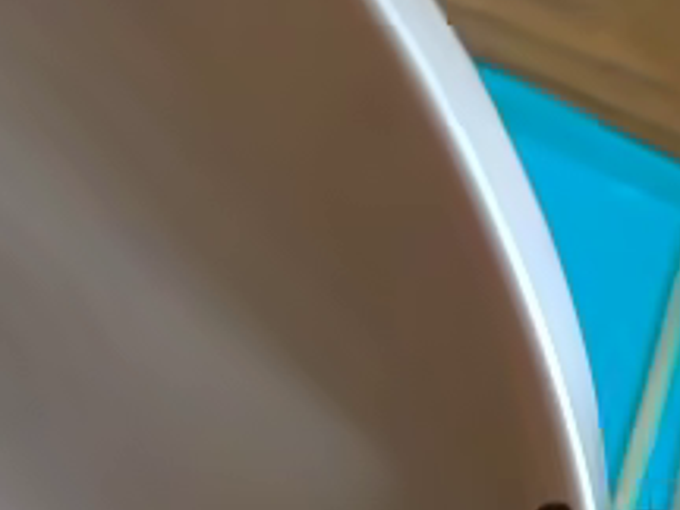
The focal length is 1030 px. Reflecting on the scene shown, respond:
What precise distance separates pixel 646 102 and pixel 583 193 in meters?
0.059

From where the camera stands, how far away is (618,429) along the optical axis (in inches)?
18.19

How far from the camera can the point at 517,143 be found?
1.271 ft

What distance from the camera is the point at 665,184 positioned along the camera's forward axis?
0.450 meters

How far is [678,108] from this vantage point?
1.508 ft

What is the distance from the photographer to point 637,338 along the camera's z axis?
462mm

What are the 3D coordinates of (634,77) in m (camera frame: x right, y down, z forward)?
(0.127, -0.078, 0.432)

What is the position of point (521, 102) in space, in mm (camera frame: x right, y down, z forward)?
(67, -57, 375)

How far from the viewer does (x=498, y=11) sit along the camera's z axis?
37.4 centimetres

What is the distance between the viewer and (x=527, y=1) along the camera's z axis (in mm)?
383

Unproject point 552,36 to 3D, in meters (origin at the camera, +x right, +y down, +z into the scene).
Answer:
(0.083, -0.086, 0.395)

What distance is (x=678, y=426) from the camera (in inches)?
19.59

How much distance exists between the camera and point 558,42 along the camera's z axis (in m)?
0.398
